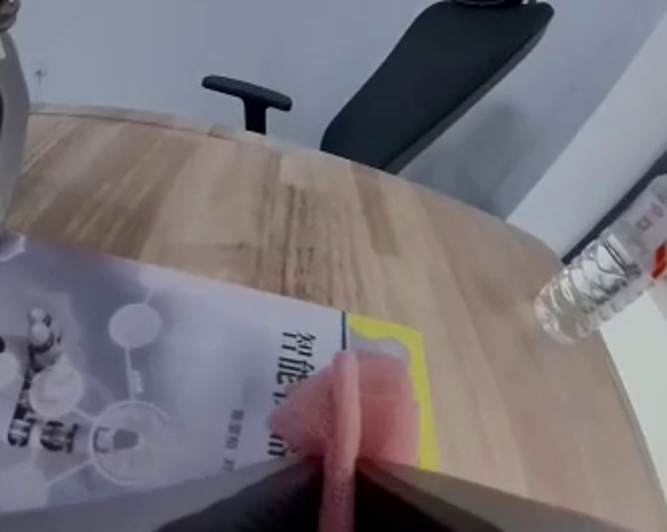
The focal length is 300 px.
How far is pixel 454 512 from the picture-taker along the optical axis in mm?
55

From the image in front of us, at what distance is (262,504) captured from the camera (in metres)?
0.060

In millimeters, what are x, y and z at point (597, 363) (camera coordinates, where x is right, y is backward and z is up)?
(298, -264, -101)

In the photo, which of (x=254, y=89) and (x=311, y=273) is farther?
(x=254, y=89)

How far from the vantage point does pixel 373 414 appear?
0.108 m

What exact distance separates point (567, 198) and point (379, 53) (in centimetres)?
109.6

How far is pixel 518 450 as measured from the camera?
15.3 cm

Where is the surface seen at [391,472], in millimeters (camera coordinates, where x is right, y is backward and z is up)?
(19, -85, -67)

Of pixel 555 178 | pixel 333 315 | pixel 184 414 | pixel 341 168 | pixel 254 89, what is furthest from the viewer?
pixel 254 89

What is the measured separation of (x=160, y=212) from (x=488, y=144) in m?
0.788

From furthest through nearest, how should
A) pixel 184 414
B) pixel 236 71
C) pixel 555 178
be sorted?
pixel 236 71
pixel 555 178
pixel 184 414

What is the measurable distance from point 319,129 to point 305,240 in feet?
4.714

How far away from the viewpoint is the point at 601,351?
11.27 inches

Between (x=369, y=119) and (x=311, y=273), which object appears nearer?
(x=311, y=273)

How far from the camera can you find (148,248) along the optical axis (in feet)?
0.537

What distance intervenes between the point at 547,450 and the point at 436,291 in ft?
0.473

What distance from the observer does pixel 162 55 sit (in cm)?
116.3

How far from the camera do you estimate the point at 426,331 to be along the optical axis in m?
0.197

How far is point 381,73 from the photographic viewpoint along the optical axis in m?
0.642

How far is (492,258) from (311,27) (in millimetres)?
1366

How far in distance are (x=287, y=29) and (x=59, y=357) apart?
4.996 ft

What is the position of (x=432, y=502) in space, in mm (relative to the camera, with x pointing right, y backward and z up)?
(26, -61, -60)

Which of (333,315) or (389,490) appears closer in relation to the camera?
(389,490)
